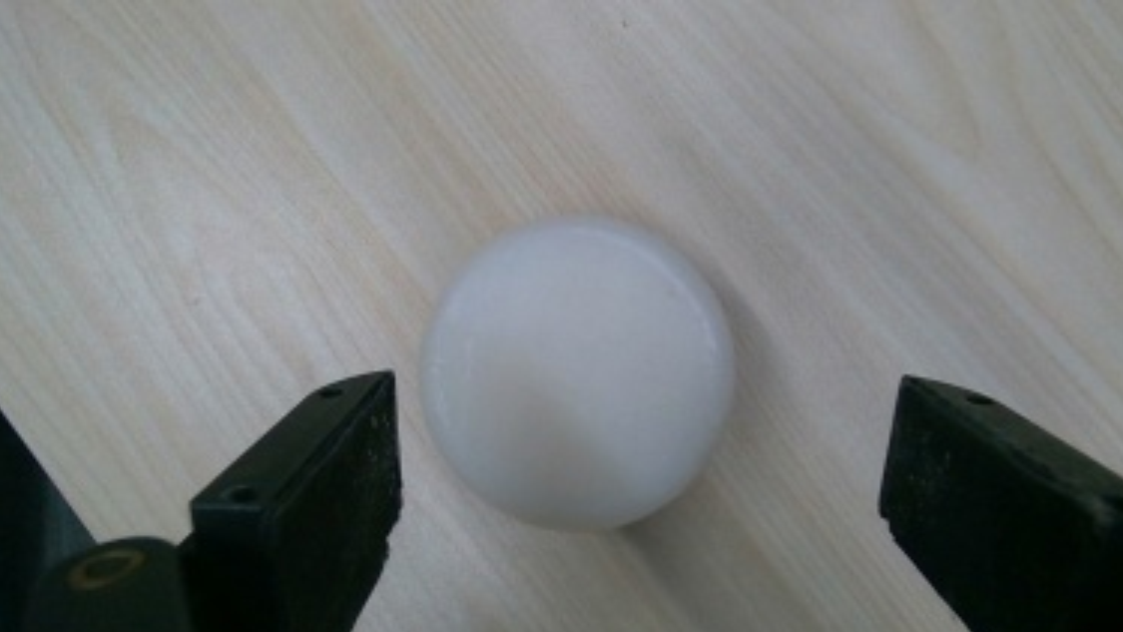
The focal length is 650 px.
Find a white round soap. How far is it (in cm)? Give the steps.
Position in the image: (576, 378)
Edges: (509, 509), (647, 233)
Apparent size = sqrt((647 - 509)^2 + (509 - 233)^2) = 309 px
Real size: about 6.2 cm
Distance = focal length * real size / apparent size = 650 * 6.2 / 309 = 13.0 cm
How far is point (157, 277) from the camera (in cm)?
16.8
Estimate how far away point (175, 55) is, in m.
0.169
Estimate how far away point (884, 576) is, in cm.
16.0
